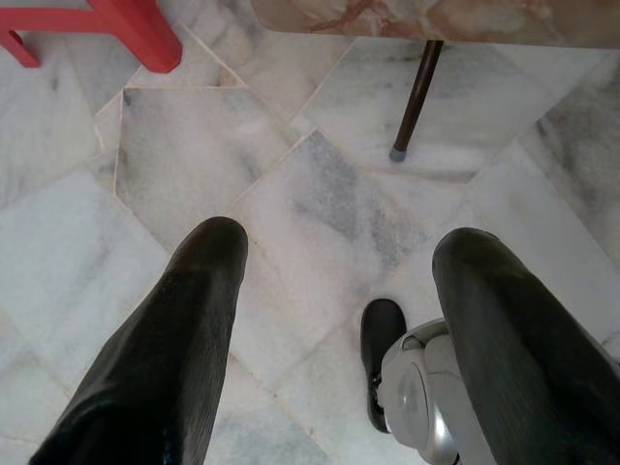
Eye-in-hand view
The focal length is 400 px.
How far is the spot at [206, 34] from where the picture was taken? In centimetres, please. 74.5
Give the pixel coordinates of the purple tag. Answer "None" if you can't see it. None
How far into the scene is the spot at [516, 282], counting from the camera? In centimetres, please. 7.3
